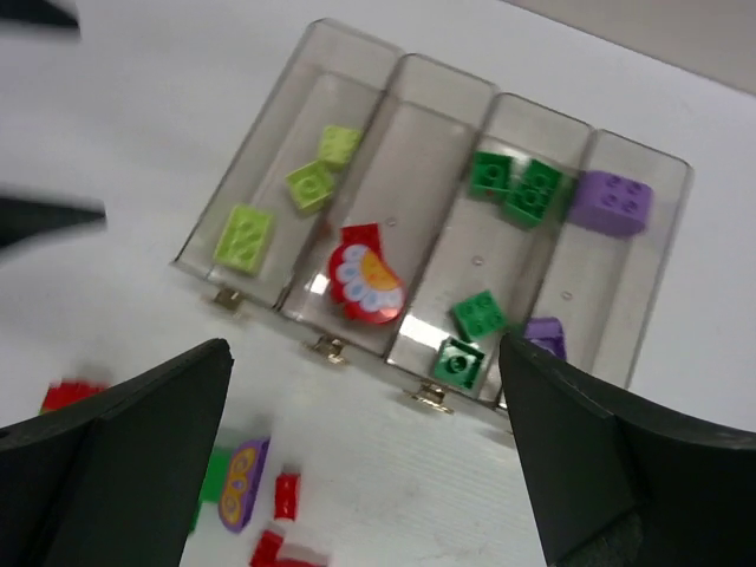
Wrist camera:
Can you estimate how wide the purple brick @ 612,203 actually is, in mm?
56 millimeters
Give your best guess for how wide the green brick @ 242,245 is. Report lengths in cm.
I'd estimate 3.5 centimeters.
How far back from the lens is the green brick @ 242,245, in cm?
36.6 centimeters, roughly.
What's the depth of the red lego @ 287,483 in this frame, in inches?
Roughly 13.2 inches.
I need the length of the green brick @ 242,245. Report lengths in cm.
Somewhere around 4.9 centimeters.
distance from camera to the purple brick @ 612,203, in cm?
Looks like 35.5 centimeters.
